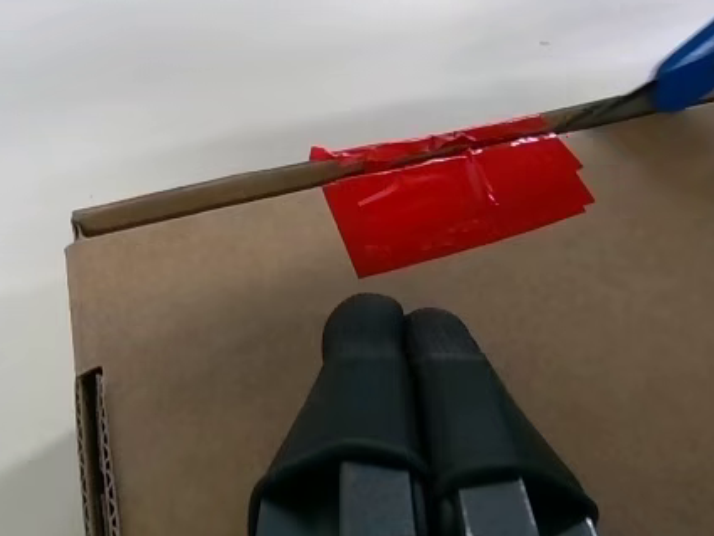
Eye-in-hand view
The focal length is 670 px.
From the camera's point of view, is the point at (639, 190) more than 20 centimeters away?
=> No
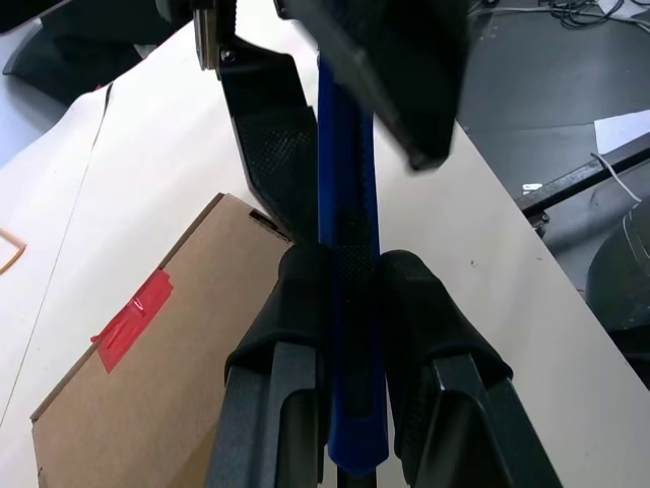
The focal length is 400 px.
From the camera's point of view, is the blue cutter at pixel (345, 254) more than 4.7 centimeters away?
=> Yes
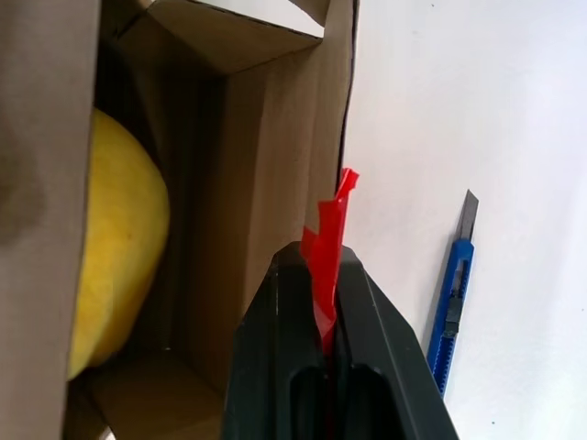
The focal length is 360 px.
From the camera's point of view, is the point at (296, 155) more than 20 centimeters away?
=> No
